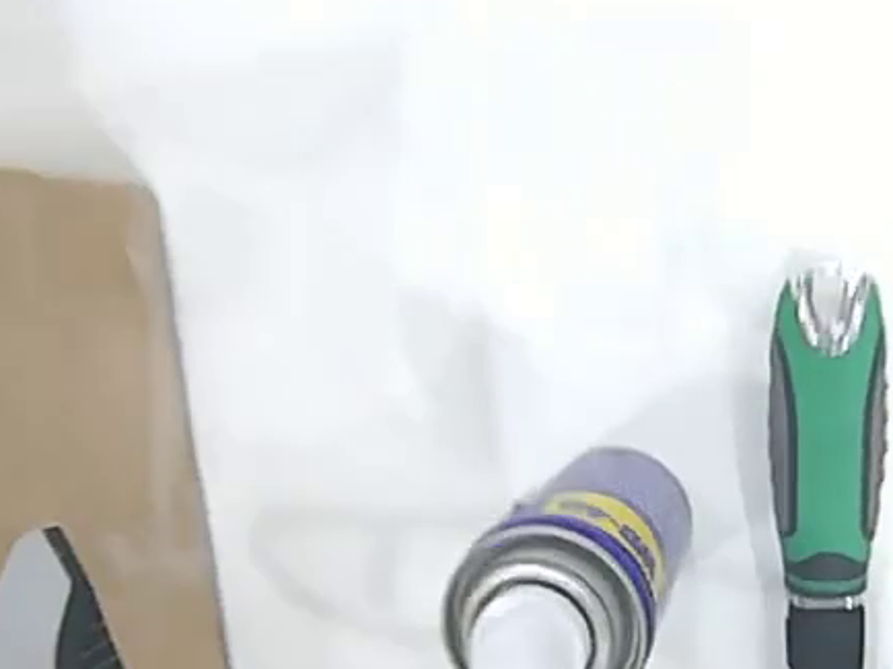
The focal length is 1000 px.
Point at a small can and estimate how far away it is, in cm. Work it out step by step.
Pixel: (554, 604)
Edge pixels: (504, 515), (647, 657)
Size in pixels = √((647 − 504)² + (657 − 515)²) = 202 px
Actual size ≈ 3.9 cm
Distance from the camera = focal length × actual size / size in pixels = 1000 × 3.9 / 202 = 19.3 cm
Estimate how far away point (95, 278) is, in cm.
27.4
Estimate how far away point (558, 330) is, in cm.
28.2
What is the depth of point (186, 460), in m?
0.31
